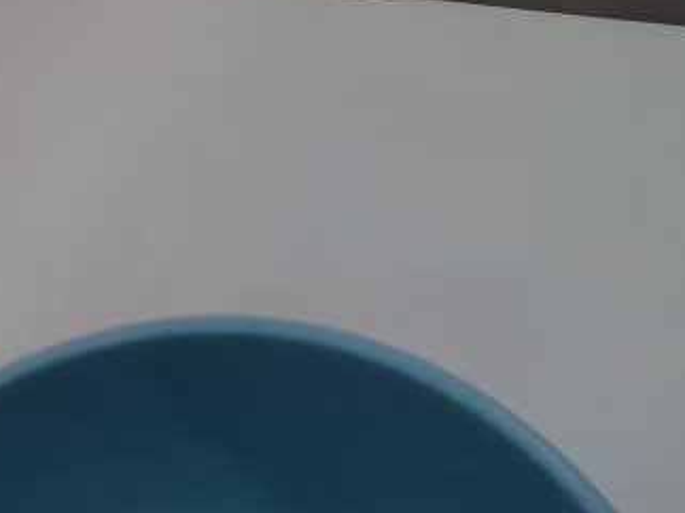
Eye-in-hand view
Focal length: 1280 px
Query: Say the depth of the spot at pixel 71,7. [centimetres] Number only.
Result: 57.2
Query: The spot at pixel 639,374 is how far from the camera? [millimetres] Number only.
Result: 380
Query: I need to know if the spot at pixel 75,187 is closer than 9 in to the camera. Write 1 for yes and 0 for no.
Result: 0
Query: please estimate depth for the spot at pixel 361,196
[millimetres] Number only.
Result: 454
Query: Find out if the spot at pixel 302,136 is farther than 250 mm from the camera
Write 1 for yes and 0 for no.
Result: 1
